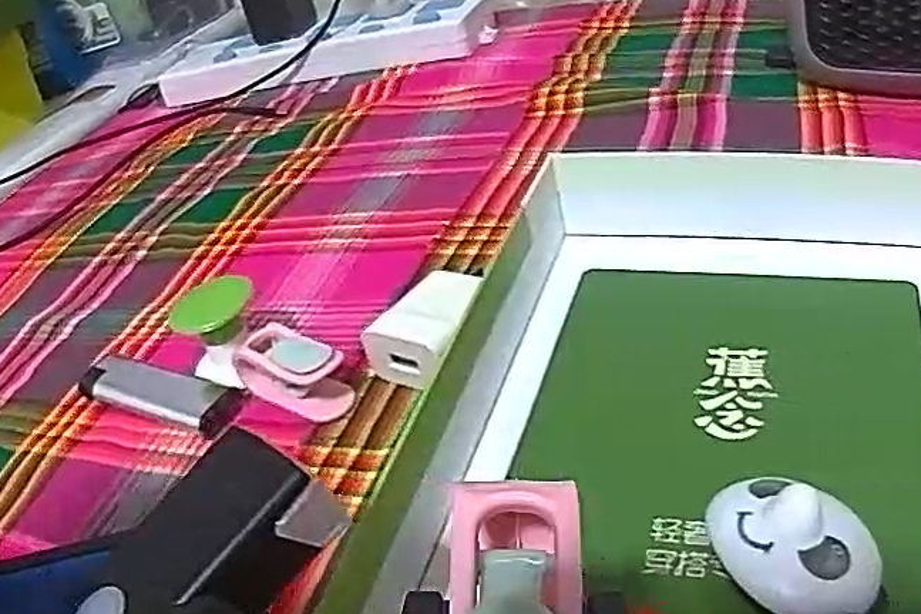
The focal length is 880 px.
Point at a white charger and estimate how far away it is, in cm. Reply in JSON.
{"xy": [410, 339], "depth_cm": 27.3}
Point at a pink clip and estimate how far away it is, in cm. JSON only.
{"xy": [481, 513], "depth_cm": 12.3}
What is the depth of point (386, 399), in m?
0.284
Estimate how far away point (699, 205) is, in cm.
30.4
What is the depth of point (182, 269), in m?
0.388
